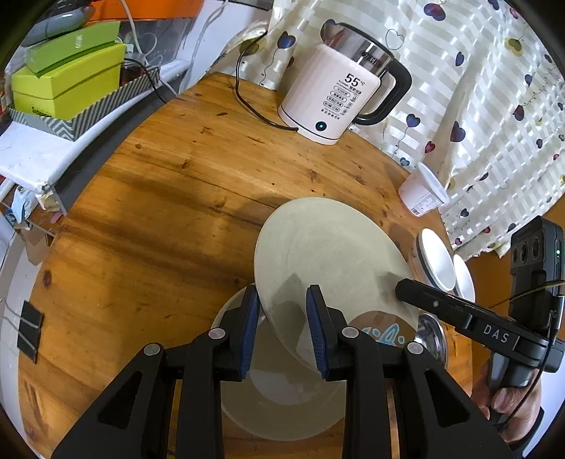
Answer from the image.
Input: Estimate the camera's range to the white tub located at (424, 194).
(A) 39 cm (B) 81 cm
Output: A
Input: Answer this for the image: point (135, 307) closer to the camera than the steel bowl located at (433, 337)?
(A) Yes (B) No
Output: A
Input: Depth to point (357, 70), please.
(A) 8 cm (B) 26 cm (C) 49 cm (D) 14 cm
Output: B
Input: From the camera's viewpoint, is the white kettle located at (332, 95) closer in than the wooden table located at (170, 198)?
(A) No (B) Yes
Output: A
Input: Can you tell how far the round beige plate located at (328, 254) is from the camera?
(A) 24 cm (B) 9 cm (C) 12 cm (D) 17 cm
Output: D
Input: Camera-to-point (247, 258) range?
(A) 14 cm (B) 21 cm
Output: B
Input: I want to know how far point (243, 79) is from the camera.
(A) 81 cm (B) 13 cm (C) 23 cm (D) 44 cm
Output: D
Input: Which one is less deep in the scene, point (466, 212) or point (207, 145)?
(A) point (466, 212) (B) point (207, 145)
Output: B
